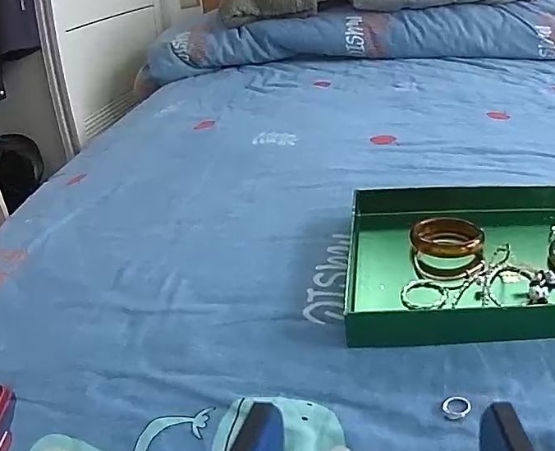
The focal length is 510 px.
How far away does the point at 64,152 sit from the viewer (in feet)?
5.109

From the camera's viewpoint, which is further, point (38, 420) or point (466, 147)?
point (466, 147)

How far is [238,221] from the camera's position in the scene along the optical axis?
60.8 cm

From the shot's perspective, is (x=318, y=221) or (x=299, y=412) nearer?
(x=299, y=412)

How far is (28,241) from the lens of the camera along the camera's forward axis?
0.696 m

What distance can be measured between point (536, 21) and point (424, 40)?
335mm

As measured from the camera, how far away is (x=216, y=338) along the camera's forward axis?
428 mm

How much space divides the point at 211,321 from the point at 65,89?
129.0cm

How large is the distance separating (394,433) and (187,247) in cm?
33.4

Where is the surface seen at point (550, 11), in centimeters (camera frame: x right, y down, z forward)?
(75.1, -65.0, 121.7)

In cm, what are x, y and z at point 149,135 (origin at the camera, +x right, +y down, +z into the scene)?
(-26.5, -18.4, 100.3)

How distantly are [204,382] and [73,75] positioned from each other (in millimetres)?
1385

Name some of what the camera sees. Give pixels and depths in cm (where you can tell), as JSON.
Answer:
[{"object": "small ring", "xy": [457, 407]}, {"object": "bed", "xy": [193, 237], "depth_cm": 59.5}, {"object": "green tray", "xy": [513, 323], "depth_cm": 35.2}]

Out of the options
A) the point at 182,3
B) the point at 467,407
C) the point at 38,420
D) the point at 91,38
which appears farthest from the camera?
the point at 182,3

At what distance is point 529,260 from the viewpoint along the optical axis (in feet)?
1.468

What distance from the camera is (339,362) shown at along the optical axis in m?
0.379

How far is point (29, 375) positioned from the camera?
0.435m

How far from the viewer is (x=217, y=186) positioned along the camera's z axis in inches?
27.90
